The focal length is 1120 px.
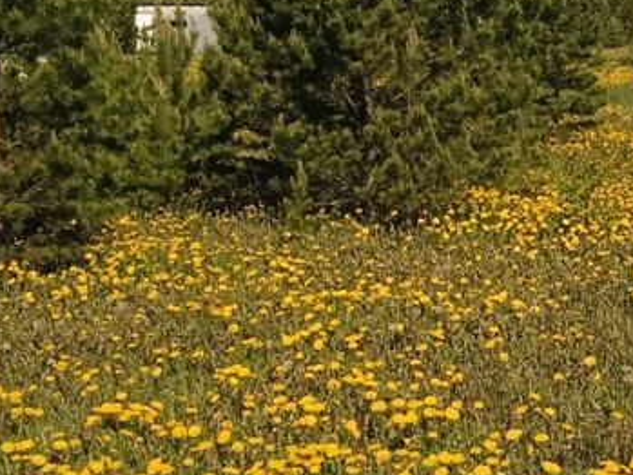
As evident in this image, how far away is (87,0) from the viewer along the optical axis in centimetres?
1224

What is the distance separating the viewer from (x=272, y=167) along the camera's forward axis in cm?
1569

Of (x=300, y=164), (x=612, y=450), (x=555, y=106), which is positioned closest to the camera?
(x=612, y=450)

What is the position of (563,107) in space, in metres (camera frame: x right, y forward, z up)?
(5.28, 23.70, 2.78)

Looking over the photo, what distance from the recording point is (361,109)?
14.8 m

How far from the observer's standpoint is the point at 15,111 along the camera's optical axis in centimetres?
1276

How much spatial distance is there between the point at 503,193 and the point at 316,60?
3327 mm

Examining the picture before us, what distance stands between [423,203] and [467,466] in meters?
8.45

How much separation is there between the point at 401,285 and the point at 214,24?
606 centimetres

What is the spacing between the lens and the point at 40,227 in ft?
42.5

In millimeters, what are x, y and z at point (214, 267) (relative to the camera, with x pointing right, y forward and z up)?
(-993, 11550, -311)

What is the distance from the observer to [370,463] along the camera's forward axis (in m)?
6.38

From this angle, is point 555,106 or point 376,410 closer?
point 376,410

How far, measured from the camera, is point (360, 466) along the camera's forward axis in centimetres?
622

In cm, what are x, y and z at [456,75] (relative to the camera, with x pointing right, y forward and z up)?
(181, 1444, 208)

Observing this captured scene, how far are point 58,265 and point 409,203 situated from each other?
13.8ft

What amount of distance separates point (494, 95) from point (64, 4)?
6.18 meters

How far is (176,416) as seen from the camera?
294 inches

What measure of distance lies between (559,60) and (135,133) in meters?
10.5

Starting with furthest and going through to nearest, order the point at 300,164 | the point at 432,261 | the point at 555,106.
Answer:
the point at 555,106, the point at 300,164, the point at 432,261

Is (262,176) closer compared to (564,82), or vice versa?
(262,176)

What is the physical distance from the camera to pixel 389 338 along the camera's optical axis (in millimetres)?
8844

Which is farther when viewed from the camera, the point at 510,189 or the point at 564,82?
the point at 564,82
